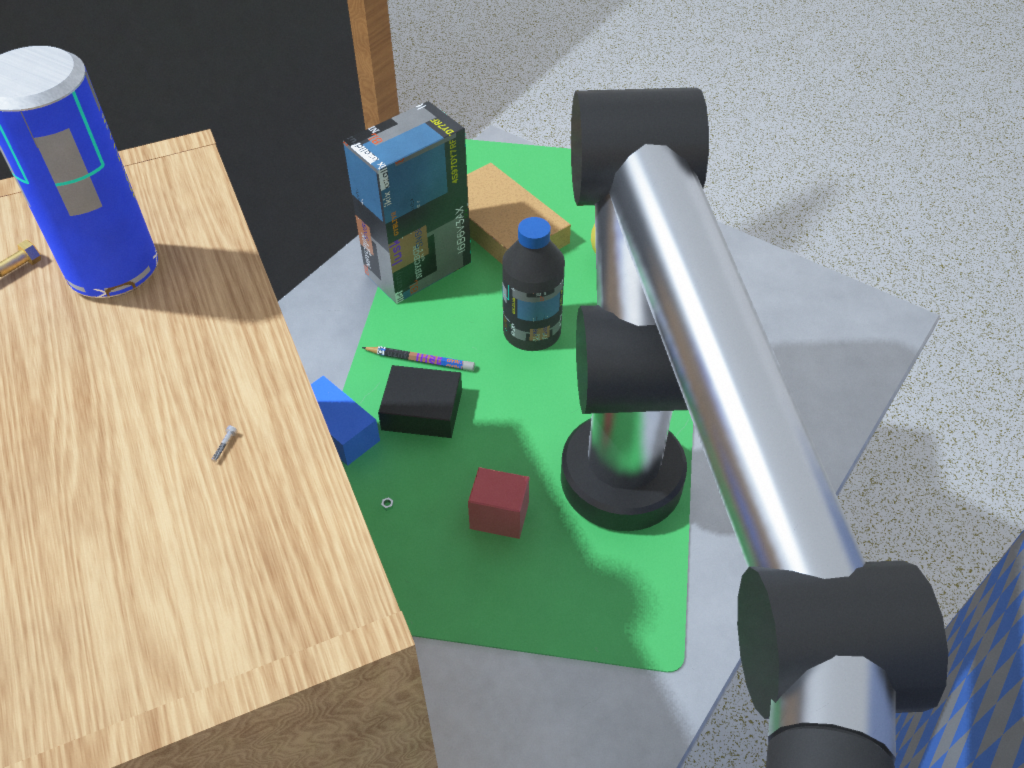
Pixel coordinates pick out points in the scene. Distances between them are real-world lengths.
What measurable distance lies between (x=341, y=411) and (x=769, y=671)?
0.483 meters

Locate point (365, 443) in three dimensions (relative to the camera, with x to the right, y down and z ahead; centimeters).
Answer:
(-13.6, 5.5, 88.4)

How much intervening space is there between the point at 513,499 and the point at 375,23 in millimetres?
1476

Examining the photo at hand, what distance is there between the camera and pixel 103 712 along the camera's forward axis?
0.398 meters

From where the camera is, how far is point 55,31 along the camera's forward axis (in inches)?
36.64

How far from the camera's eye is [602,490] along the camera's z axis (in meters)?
0.823

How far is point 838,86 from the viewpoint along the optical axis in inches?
105.12

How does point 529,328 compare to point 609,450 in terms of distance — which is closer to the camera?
point 609,450

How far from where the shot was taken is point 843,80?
2689mm

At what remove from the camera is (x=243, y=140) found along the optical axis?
120.8 cm

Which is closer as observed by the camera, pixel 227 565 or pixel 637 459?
pixel 227 565

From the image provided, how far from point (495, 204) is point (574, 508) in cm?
39.5

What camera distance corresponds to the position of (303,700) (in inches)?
16.17

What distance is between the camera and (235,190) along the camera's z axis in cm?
123.6

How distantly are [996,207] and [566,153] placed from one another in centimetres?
161.8

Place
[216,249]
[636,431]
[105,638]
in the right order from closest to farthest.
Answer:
[105,638], [216,249], [636,431]

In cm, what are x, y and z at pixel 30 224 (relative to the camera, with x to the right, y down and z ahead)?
(-30.1, -10.0, 59.4)

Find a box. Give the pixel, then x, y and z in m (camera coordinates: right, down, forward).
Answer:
(411, 199), at (-0.098, -0.181, 0.931)
